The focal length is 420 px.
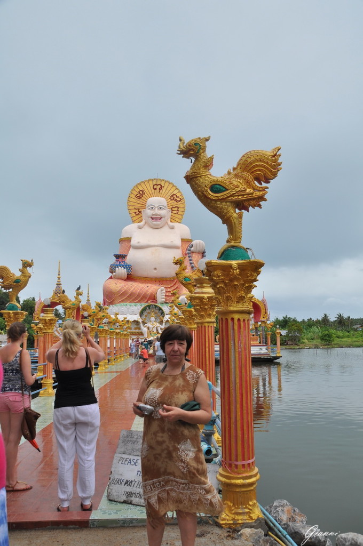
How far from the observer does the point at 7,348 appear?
4.31 metres

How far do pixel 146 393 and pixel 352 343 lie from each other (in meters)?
61.1

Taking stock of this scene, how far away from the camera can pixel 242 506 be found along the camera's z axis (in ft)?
12.5

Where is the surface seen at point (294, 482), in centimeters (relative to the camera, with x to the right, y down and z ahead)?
(181, 336, 672)

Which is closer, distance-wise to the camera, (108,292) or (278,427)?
(278,427)

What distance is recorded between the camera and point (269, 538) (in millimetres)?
3498

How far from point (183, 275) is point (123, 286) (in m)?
27.3

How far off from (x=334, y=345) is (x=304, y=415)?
4916 centimetres

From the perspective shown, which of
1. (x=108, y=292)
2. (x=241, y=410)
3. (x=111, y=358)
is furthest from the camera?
(x=108, y=292)

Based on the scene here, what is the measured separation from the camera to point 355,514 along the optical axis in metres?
5.58

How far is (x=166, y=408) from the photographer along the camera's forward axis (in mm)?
2396

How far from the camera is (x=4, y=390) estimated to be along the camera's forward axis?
4.34 metres

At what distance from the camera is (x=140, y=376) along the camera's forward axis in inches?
677

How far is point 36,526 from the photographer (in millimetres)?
3609

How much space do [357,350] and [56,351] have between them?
54797 mm

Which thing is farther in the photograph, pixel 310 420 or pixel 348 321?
pixel 348 321

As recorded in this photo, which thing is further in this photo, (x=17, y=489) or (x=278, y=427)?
(x=278, y=427)

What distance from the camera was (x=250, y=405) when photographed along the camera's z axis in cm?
406

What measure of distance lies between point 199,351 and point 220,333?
3.34 meters

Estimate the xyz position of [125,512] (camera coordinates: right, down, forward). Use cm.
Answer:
(-50, 217, 378)

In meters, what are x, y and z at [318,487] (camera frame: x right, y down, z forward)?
(2.12, 3.33, 6.48)

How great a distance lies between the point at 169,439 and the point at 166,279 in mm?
36561

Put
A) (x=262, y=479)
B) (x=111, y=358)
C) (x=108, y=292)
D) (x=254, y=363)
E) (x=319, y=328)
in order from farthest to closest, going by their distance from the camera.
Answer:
(x=319, y=328), (x=108, y=292), (x=254, y=363), (x=111, y=358), (x=262, y=479)
